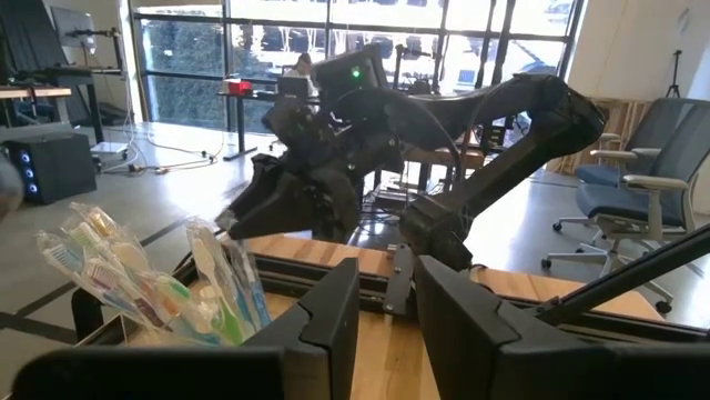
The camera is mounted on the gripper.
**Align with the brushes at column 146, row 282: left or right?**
left

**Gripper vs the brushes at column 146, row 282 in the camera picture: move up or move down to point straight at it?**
down

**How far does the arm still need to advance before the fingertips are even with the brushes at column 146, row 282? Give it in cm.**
17.5

